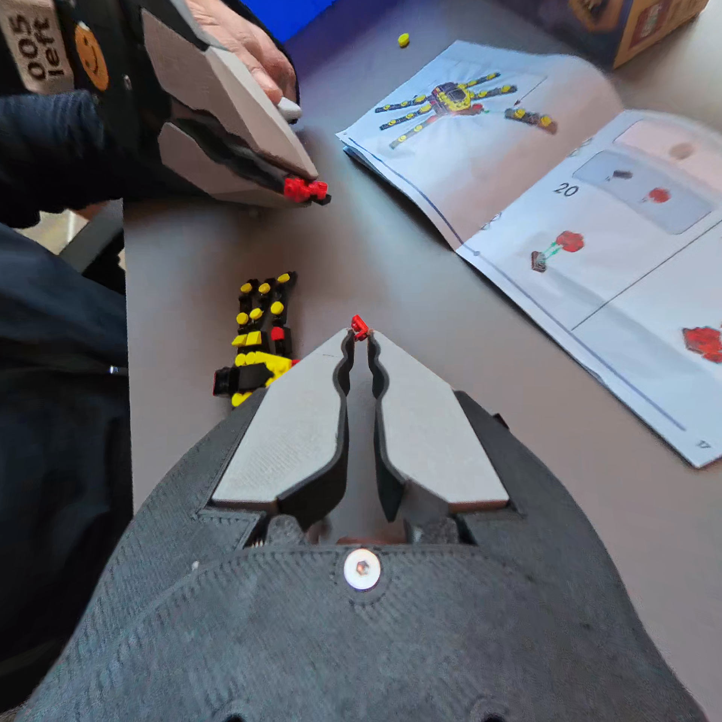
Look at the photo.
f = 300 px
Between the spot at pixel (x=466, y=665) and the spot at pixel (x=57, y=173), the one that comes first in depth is the spot at pixel (x=466, y=665).
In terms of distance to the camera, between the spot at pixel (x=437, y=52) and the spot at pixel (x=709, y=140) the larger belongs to the spot at pixel (x=437, y=52).
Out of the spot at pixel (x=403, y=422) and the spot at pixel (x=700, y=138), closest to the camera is the spot at pixel (x=403, y=422).
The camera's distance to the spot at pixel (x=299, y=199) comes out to 14.4 centimeters.
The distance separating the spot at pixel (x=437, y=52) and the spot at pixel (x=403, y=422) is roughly 27.1 centimeters.
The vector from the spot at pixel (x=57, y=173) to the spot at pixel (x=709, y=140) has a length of 47.2 centimeters.
